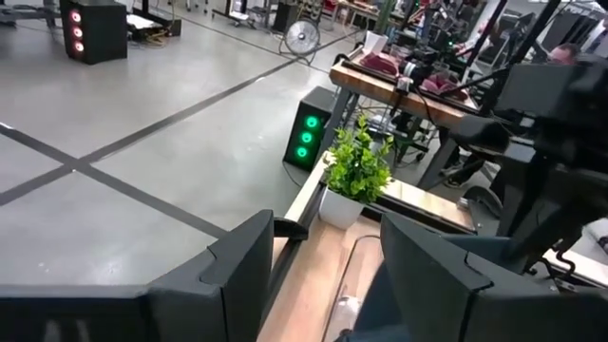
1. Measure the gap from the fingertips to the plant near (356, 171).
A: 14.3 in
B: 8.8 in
A: 14.3 in
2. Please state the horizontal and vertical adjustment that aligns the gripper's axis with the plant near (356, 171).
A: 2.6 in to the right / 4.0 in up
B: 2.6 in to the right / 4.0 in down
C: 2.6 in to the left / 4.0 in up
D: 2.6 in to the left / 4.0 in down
B: 2.6 in to the right / 4.0 in down
